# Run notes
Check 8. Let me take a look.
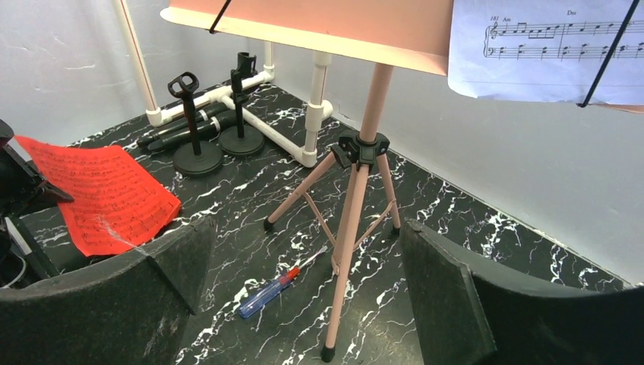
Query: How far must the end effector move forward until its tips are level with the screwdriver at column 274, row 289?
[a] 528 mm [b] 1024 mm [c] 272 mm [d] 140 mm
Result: [d]
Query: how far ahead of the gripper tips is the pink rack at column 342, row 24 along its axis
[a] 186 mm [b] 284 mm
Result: [a]
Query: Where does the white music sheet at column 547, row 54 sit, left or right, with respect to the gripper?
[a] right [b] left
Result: [a]
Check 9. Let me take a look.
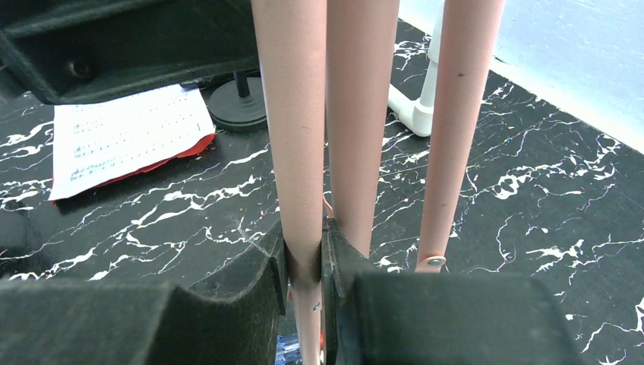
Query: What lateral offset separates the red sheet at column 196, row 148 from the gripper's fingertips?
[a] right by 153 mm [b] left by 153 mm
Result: [b]
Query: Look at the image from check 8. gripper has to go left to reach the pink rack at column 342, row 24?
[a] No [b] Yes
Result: [a]
